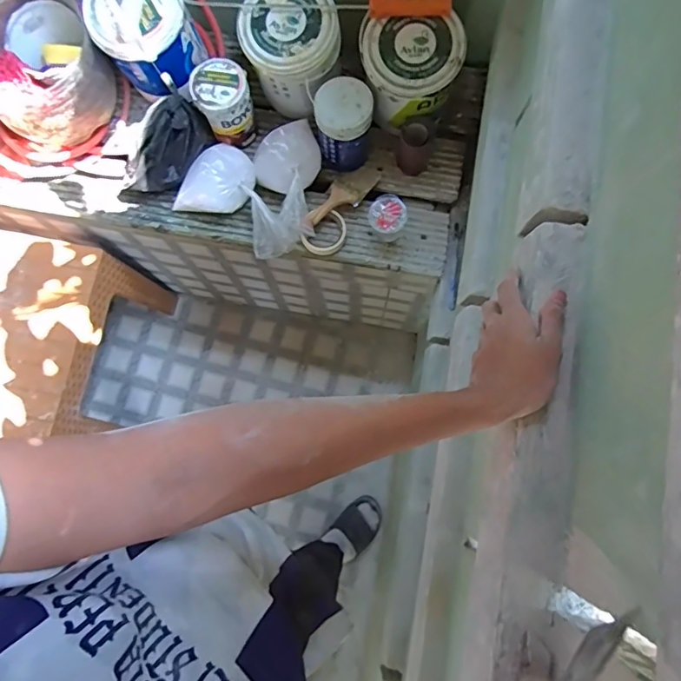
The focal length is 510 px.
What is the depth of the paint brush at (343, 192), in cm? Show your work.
Edges: (367, 165), (312, 227)
Actual size across the line of sight: about 17.1 cm
Apparent size = sqrt((367 - 312)^2 + (227 - 165)^2) = 83 px
Distance from the camera = focal length * actual size / apparent size = 510 * 17.1 / 83 = 105.1 cm
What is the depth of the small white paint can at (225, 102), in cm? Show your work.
Edges: (217, 57), (237, 146)
Actual size across the line of sight: about 18.3 cm
Apparent size = sqrt((237 - 217)^2 + (146 - 57)^2) = 91 px
Distance from the camera = focal length * actual size / apparent size = 510 * 18.3 / 91 = 102.6 cm
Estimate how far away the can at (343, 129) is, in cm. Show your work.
Edges: (343, 75), (343, 172)
Actual size across the line of sight: about 19.0 cm
Apparent size = 172 - 75 = 97 px
Distance from the camera = focal length * actual size / apparent size = 510 * 19.0 / 97 = 99.9 cm
